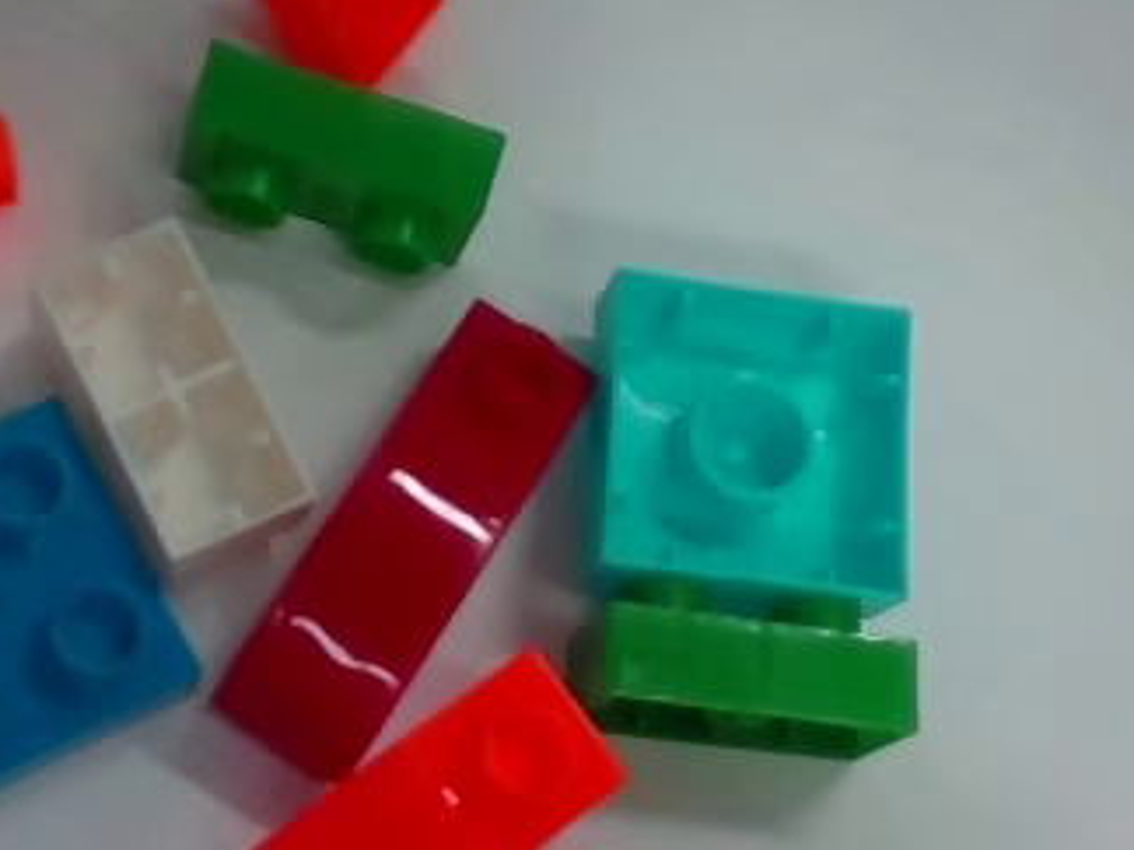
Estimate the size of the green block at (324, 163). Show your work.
Physical size ≈ 3.0 cm
Edge pixels: (190, 120), (480, 213)
Size in the image = √((480 - 190)² + (213 - 120)²) = 305 px
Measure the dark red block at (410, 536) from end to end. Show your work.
Physical size ≈ 4.9 cm
Edge pixels: (273, 746), (541, 336)
Size in the image = √((541 - 273)² + (746 - 336)²) = 490 px
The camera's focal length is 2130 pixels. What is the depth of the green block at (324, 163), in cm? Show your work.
Distance from the camera = focal length × physical size / size in the image = 2130 × 3.0 / 305 = 21.0 cm
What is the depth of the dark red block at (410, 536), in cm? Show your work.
Distance from the camera = focal length × physical size / size in the image = 2130 × 4.9 / 490 = 21.3 cm
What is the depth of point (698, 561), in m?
0.21
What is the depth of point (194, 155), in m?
0.22
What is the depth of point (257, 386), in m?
0.20
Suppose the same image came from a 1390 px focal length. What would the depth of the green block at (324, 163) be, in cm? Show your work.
Distance from the camera = focal length × physical size / size in the image = 1390 × 3.0 / 305 = 13.7 cm
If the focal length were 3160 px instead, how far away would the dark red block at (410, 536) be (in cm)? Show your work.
Distance from the camera = focal length × physical size / size in the image = 3160 × 4.9 / 490 = 31.6 cm
